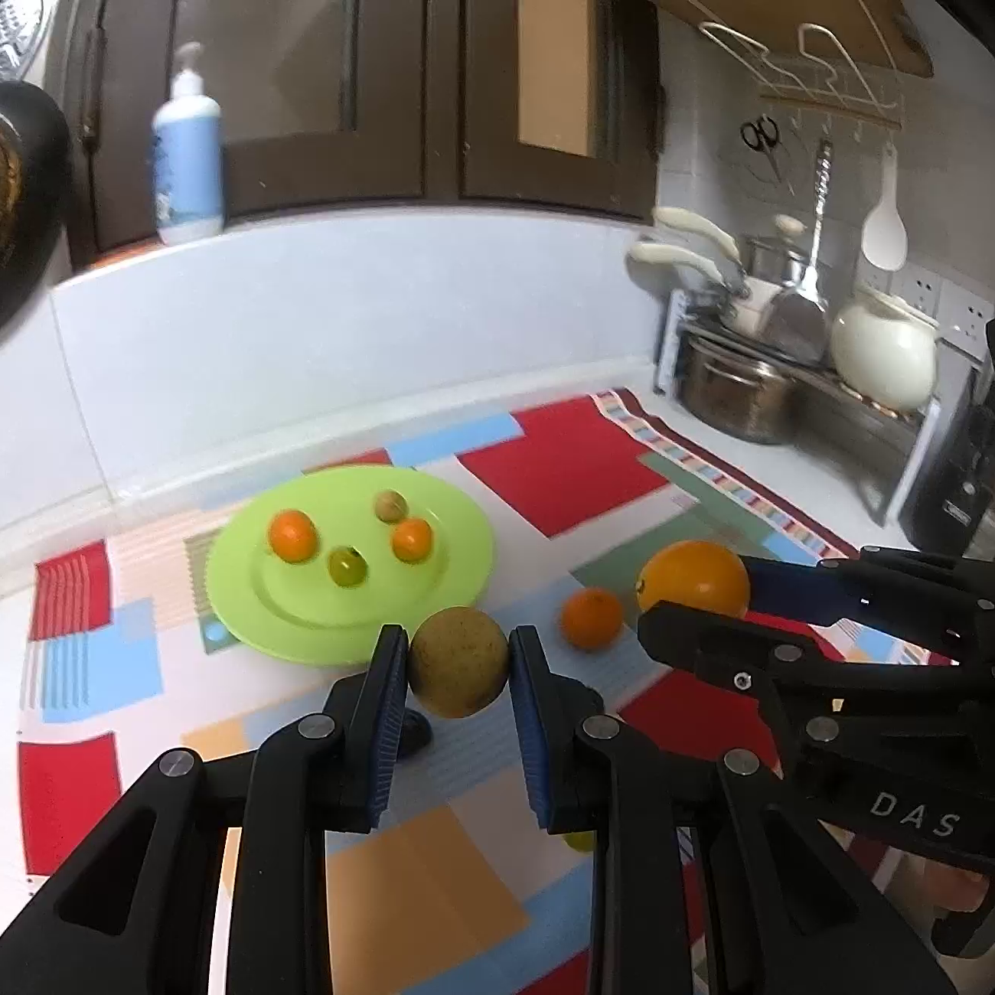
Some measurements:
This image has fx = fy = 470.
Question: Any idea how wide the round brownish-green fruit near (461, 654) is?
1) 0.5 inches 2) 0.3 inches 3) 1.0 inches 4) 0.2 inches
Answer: 3

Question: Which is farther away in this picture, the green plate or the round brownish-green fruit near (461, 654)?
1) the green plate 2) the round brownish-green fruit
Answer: 1

